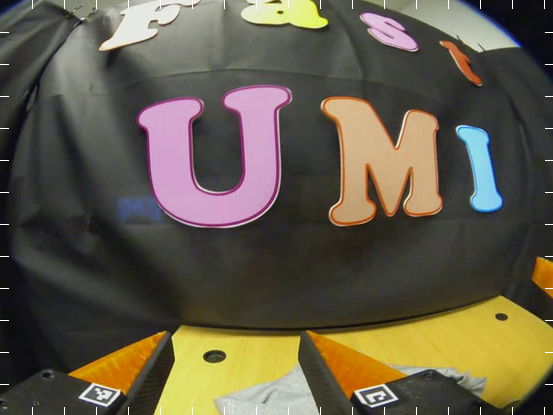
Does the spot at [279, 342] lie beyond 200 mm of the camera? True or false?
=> true
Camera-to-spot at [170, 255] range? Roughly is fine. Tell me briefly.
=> It's about 442 mm away.
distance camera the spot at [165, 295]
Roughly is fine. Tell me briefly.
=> Looks like 461 mm.
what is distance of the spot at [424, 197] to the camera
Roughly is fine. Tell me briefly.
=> I'd say 476 mm.
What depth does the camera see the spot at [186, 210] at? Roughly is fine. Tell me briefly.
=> It's 433 mm away.
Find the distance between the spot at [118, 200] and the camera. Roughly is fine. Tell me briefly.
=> About 414 mm.
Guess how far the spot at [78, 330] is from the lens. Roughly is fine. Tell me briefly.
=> 366 mm.
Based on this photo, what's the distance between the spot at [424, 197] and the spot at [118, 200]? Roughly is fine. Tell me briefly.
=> Around 653 mm.
